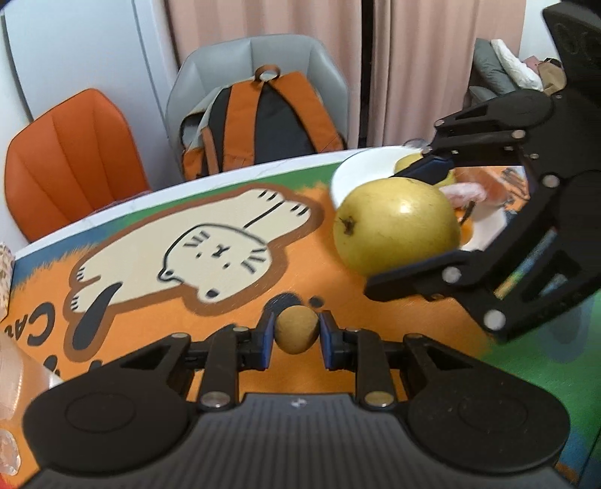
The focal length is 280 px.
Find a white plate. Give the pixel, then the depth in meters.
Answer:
[356, 169], 0.328 meters

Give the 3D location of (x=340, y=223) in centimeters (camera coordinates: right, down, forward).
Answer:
(2.2, -1.4, 14.2)

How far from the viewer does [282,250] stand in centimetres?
29.3

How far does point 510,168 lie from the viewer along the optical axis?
15.52 inches

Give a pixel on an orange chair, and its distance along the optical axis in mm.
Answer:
(71,162), 640 mm

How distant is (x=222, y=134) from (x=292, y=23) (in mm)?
977

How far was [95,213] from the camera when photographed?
0.764m

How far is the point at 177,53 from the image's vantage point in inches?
37.98

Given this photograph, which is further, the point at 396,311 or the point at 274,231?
the point at 274,231

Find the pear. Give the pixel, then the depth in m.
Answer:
[395, 224], 0.122 m

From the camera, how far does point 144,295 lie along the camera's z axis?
0.865ft

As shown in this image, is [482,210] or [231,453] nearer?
[231,453]

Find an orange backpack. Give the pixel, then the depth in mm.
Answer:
(259, 120), 573 mm

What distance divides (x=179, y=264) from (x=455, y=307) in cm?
28.8

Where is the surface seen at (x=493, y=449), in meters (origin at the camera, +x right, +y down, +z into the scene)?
(0.039, 0.039, 0.034)

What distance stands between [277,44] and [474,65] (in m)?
1.712

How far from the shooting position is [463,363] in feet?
0.244

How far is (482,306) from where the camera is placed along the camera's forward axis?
86 millimetres

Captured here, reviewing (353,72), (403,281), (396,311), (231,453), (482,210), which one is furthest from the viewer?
(353,72)

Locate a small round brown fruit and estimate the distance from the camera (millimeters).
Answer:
[296, 328], 139 millimeters

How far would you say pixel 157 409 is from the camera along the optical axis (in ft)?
0.161

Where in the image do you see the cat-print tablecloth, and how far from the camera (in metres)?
(210, 241), 0.308 metres

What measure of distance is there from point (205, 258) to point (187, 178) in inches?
15.36
